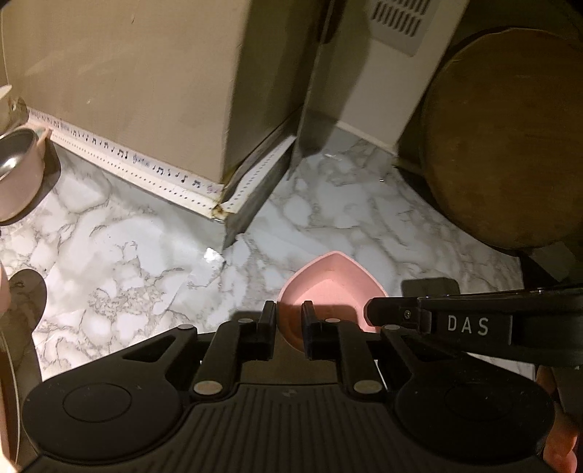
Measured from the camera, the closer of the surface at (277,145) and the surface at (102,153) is the surface at (102,153).
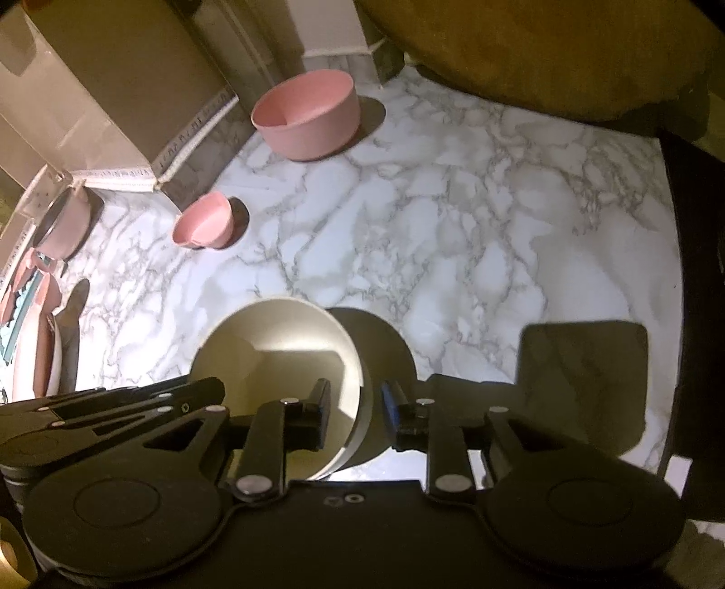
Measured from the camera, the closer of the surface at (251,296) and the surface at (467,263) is the surface at (467,263).
